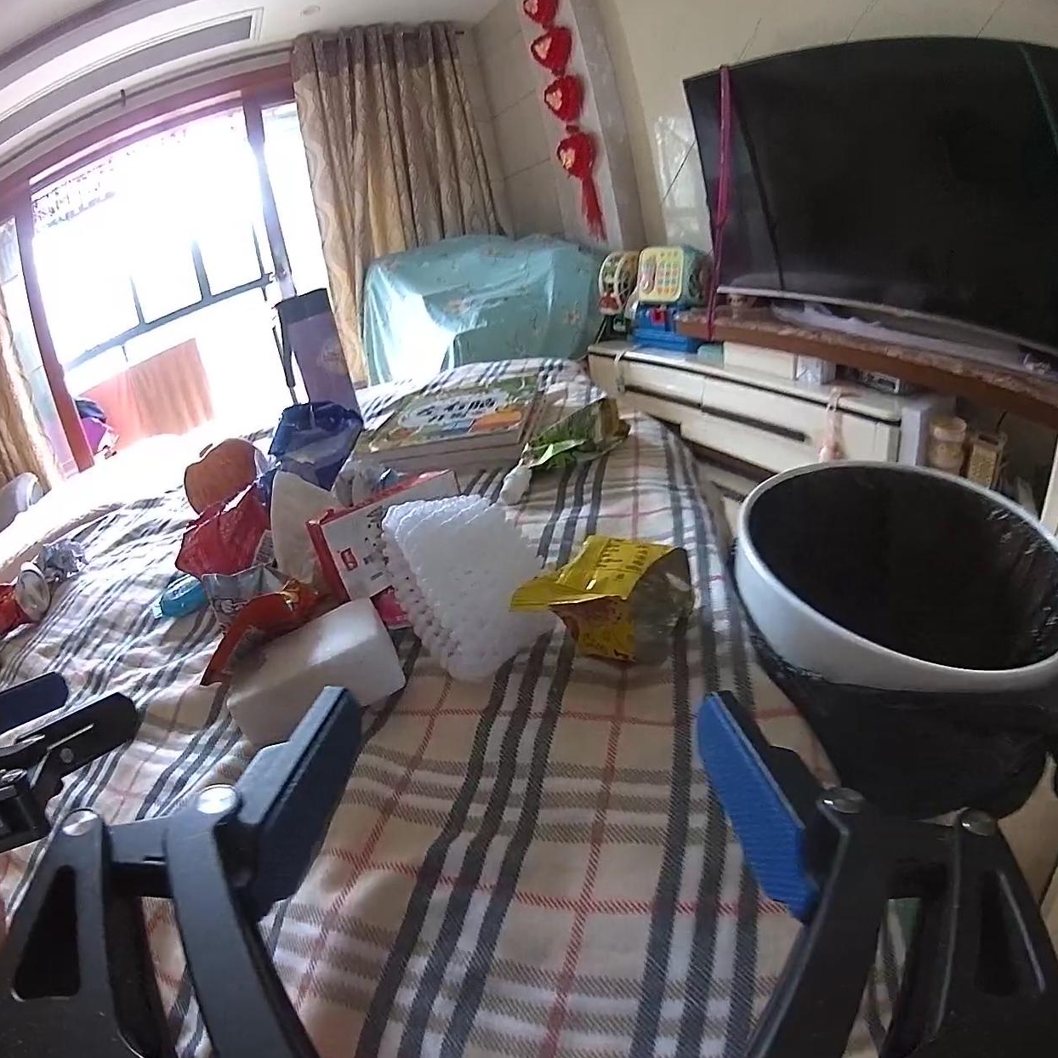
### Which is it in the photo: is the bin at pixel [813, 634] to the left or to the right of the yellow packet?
right

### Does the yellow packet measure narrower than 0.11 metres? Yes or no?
yes

